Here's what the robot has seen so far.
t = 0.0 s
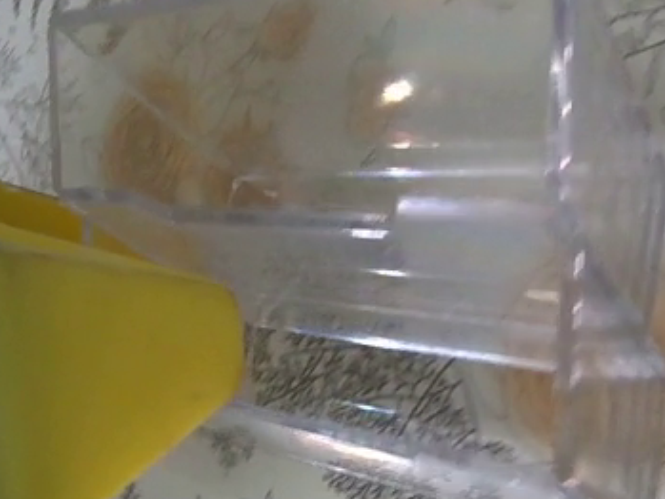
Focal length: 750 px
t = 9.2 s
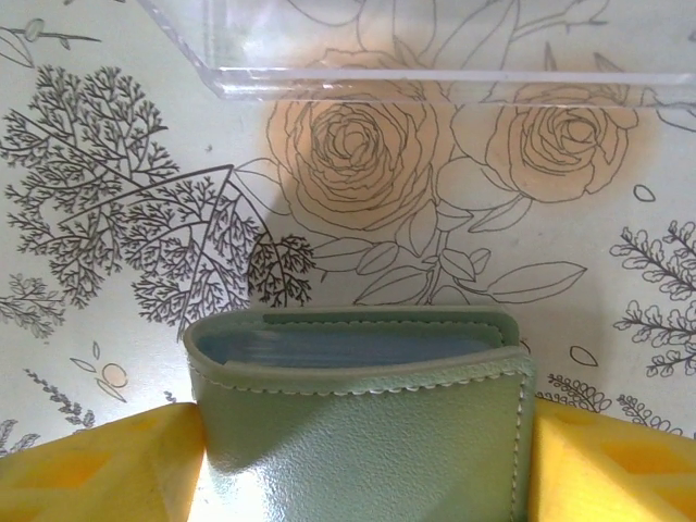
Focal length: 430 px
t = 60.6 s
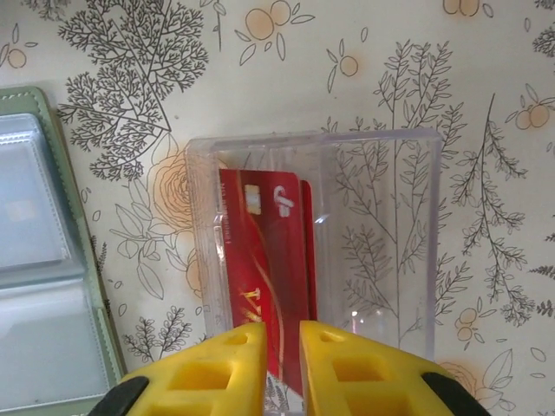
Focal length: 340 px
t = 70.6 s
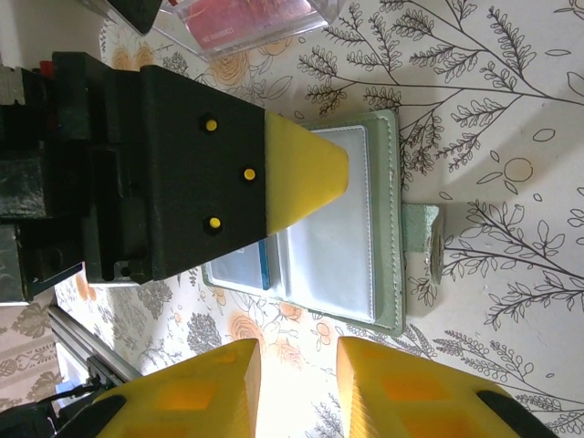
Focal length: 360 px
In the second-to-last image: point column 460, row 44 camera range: 0.150 meters
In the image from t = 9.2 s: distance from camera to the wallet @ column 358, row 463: 0.078 meters
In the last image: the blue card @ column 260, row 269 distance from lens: 0.216 meters
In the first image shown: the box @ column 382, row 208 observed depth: 0.170 meters
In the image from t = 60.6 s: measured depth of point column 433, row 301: 0.174 meters
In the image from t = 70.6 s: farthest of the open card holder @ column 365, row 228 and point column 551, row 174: The open card holder @ column 365, row 228
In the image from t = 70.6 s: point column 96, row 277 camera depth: 0.104 meters
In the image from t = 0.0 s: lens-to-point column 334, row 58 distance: 0.188 meters
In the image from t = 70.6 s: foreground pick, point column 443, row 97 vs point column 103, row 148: Point column 103, row 148
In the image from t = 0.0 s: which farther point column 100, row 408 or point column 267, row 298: Point column 267, row 298
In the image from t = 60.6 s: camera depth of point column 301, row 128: 0.153 meters
